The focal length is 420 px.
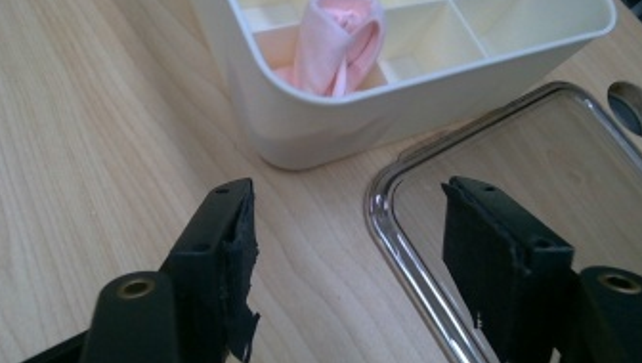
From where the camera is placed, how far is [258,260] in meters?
0.198

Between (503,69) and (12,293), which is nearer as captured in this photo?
(12,293)

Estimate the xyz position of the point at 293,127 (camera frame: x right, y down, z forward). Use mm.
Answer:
(-11, -22, 170)

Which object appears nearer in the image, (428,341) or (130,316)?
(130,316)

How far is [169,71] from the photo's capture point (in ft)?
0.738

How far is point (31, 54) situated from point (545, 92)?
1.026 feet

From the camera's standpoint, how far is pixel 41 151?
19.2 centimetres

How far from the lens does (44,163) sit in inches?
7.50

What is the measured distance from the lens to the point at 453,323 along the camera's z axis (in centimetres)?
20.8

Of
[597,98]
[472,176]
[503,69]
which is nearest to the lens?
[503,69]

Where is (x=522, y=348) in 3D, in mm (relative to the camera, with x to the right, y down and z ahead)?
(35, 29, 72)

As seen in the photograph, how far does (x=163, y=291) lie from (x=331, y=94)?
13.4cm

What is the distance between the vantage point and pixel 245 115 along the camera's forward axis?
0.649 ft

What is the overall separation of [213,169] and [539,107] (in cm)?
22.0

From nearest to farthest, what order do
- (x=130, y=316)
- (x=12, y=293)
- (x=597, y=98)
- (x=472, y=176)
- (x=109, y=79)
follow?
(x=130, y=316)
(x=12, y=293)
(x=109, y=79)
(x=472, y=176)
(x=597, y=98)

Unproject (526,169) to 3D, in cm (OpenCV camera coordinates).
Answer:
(12.8, -0.8, 26.0)

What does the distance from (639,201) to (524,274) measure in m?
0.269

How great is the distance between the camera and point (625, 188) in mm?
274

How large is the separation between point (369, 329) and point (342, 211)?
0.197ft

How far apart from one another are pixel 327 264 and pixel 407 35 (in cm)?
14.3

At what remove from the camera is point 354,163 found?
23.2 cm

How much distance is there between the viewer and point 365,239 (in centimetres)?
21.6

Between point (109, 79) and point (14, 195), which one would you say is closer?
point (14, 195)
